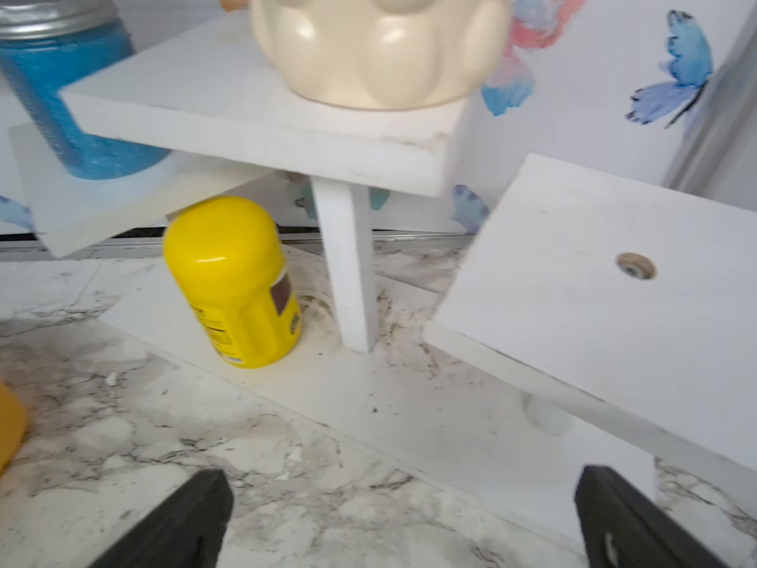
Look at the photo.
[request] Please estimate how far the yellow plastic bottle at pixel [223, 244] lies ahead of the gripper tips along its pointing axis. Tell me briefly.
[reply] Roughly 16 centimeters ahead of the tips.
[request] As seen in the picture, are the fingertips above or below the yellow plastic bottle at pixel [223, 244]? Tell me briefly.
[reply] In the picture, the fingertips are below the yellow plastic bottle at pixel [223, 244].
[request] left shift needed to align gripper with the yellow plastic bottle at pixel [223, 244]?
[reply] yes
